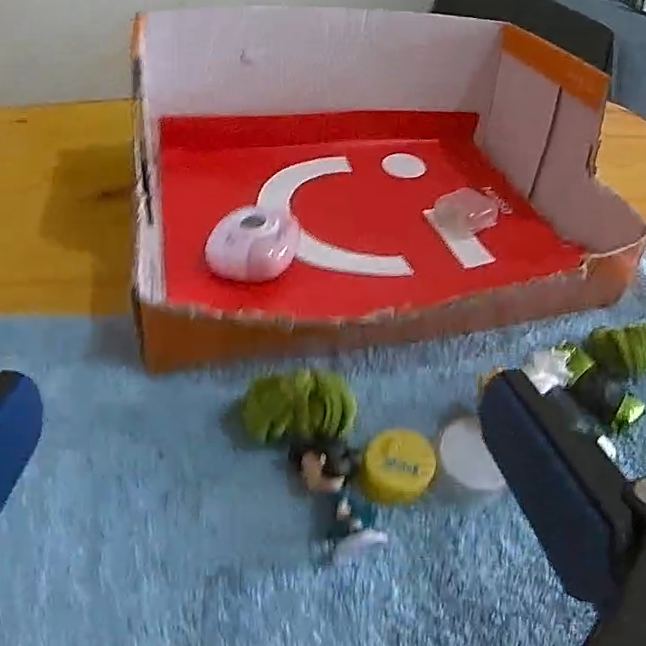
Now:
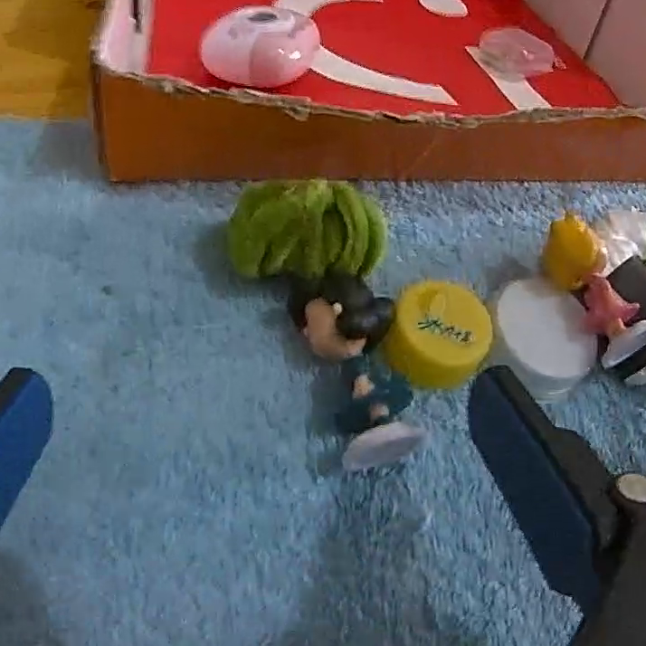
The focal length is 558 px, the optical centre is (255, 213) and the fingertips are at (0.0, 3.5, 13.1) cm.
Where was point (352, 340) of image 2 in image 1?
[335, 478]
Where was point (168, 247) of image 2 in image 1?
[201, 421]
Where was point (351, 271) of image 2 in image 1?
[330, 434]
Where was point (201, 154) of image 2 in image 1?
[217, 347]
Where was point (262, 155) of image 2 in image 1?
[262, 345]
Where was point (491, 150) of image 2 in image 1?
[439, 319]
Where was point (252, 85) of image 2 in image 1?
[250, 290]
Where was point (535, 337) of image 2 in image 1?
[469, 463]
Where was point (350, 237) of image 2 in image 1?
[328, 411]
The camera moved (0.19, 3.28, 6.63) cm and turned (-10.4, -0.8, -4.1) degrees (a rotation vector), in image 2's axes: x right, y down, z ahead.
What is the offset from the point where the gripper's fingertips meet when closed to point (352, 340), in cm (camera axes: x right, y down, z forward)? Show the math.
In image 1: (335, 478)
Lens distortion: too large to triangulate
Depth by eye ≈ 14.2 cm
Right of the camera = (x − centre x) × depth ÷ focal length = (352 − 255) × 14.2 ÷ 558 = 2.5 cm
Down from the camera = (y − centre y) × depth ÷ focal length = (340 − 213) × 14.2 ÷ 558 = 3.2 cm
Offset = (right, down, depth) − fingertips = (2.5, 3.2, 14.2) − (0.0, 3.5, 13.1) = (2.5, -0.3, 1.1) cm
Would closing now pinch that exact spot? maybe
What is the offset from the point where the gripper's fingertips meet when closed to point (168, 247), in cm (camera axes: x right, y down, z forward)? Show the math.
In image 1: (201, 421)
Lens distortion: too large to triangulate
Depth by eye ≈ 17.0 cm
Right of the camera = (x − centre x) × depth ÷ focal length = (168 − 255) × 17.0 ÷ 558 = -2.7 cm
Down from the camera = (y − centre y) × depth ÷ focal length = (247 − 213) × 17.0 ÷ 558 = 1.0 cm
Offset = (right, down, depth) − fingertips = (-2.7, 1.0, 17.0) − (0.0, 3.5, 13.1) = (-2.7, -2.5, 3.9) cm
Would closing now pinch that exact spot? no
